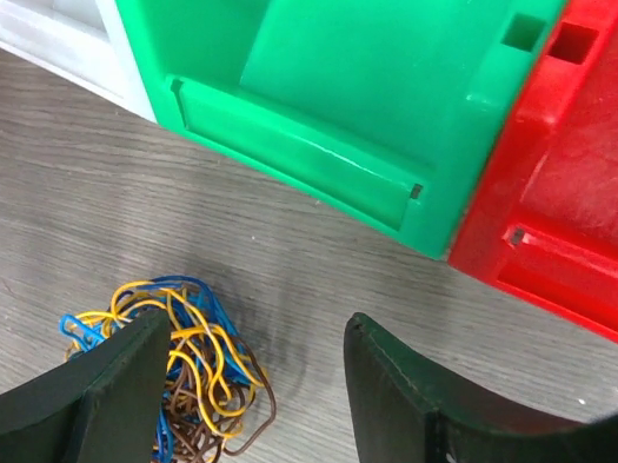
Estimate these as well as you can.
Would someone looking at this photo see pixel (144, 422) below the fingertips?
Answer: yes
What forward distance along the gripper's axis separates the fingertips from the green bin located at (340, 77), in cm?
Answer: 10.1 centimetres
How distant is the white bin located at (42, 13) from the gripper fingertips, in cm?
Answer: 15.7 centimetres
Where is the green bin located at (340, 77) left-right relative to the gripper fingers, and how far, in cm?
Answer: right by 3.4 centimetres
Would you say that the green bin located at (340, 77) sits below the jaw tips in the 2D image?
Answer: no
